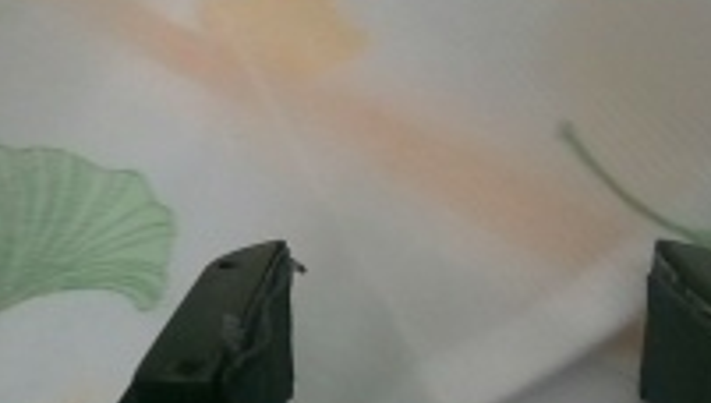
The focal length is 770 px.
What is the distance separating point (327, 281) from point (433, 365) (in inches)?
0.98

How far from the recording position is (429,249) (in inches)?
4.52

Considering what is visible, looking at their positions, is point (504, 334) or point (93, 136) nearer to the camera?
point (504, 334)

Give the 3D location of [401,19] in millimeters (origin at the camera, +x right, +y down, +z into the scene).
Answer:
(9, -35, 151)

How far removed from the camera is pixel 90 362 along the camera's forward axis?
0.449 ft

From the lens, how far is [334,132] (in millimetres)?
140

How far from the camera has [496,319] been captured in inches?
4.01

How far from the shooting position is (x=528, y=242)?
110mm

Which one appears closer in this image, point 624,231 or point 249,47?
point 624,231

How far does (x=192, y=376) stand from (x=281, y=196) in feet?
0.238

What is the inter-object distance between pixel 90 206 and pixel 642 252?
0.105 m

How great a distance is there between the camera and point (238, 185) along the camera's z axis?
0.148 metres

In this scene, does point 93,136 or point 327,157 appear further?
point 93,136

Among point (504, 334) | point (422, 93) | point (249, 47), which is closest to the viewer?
point (504, 334)

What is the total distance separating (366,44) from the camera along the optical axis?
150mm

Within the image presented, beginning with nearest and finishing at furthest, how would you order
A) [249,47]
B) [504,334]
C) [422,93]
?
[504,334] < [422,93] < [249,47]

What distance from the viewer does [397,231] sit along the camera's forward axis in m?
0.119

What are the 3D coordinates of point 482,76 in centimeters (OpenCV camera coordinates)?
(2.2, -2.2, 13.4)

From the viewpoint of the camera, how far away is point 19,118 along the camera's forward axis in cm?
17.3

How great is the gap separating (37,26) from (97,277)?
0.238 ft

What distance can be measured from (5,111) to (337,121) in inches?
3.23

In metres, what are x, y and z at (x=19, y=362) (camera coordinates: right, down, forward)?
(-0.061, 0.030, 0.142)
